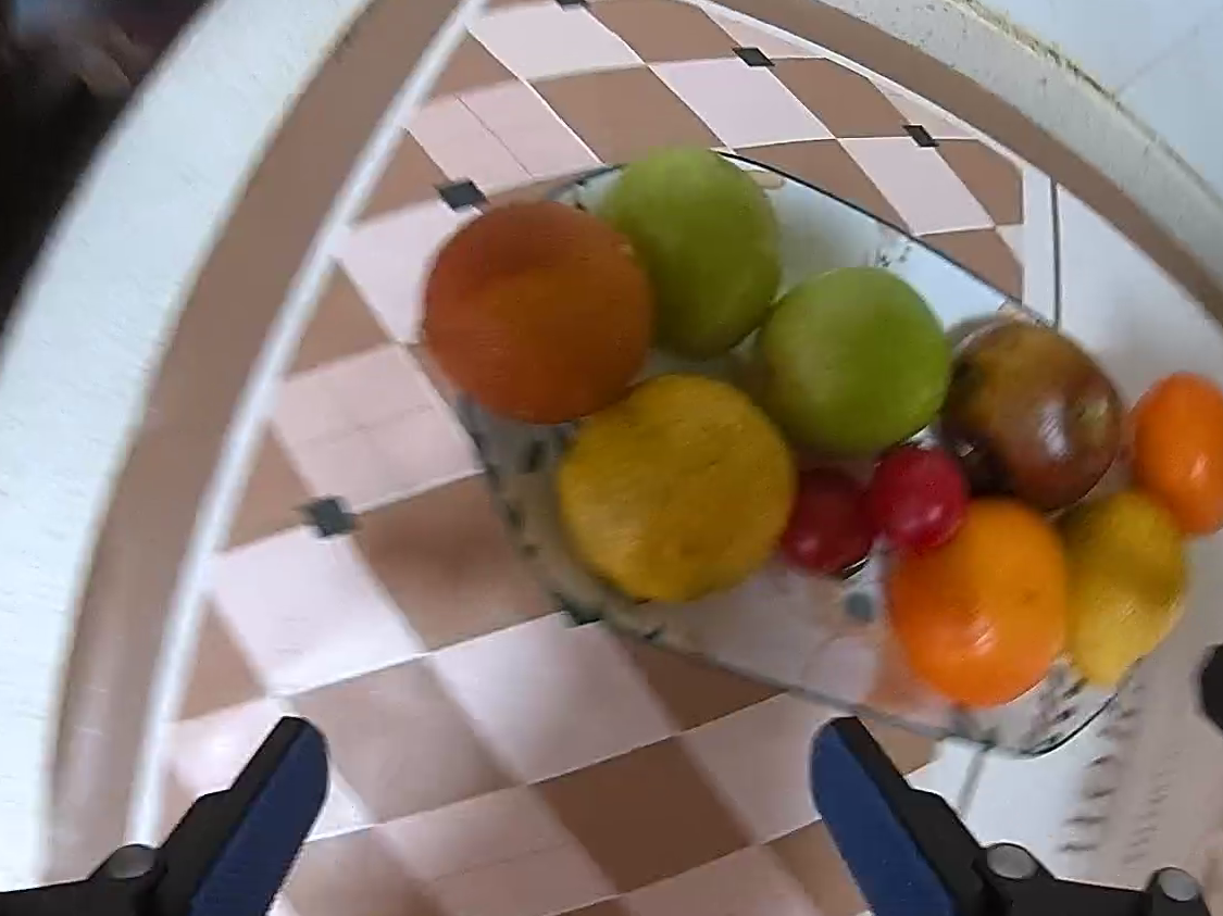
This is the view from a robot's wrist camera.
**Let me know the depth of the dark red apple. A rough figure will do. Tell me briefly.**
About 16 centimeters from the camera.

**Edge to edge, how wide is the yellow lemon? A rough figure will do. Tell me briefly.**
6 centimeters

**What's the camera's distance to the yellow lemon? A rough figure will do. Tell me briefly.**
Somewhere near 15 centimeters.

